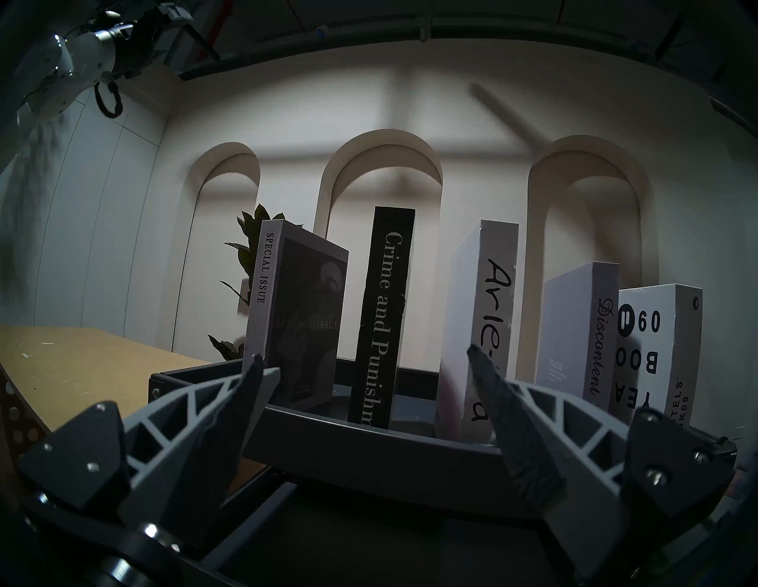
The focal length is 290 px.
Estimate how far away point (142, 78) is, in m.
1.892
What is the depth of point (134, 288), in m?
2.201
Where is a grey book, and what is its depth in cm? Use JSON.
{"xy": [580, 300], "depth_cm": 29.2}
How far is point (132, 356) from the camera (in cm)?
81.0
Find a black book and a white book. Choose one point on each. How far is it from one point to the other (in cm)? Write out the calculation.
Black book: pixel (377, 351), depth ≈ 27.6 cm
White book: pixel (483, 266), depth ≈ 28.2 cm
Gap in the image plane ≈ 13.4 cm
Depth gap = 28.2 - 27.6 = 0.6 cm
Distance = √(gap in the image plane² + depth gap²) = √(13.4² + 0.6²) = 13.4 cm
